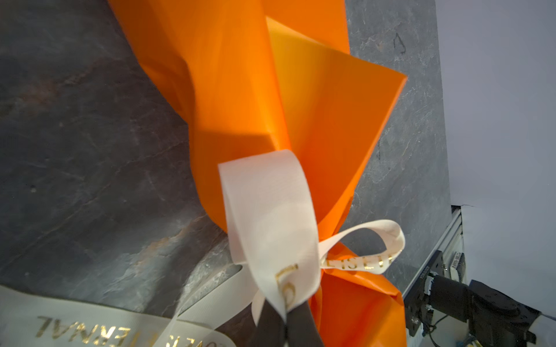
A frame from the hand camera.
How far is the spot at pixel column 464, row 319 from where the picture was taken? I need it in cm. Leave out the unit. 35.0
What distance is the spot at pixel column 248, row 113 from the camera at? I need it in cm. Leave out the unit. 7.5
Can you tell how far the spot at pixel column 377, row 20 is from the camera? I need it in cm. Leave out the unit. 30.6
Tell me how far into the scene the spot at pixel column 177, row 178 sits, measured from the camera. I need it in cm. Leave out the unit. 13.9
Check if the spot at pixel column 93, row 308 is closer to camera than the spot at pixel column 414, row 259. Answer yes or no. yes
